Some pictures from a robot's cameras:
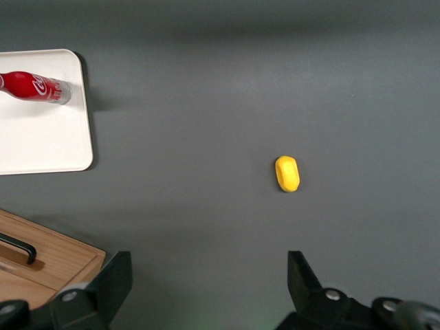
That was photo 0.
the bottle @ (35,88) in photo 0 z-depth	48 cm
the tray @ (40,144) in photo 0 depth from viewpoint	60 cm
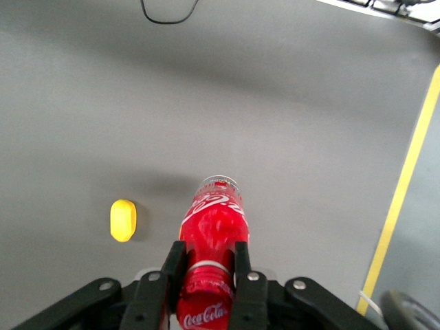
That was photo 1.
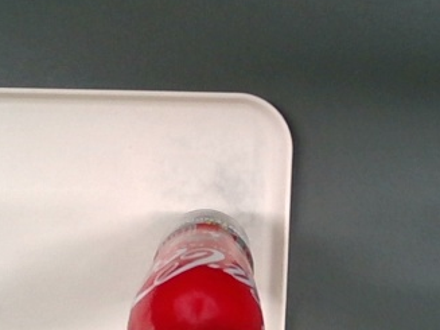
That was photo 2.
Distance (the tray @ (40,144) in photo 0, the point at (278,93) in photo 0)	55 cm
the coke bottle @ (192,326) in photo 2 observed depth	15 cm
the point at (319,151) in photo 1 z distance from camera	54 cm
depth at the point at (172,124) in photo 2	34 cm
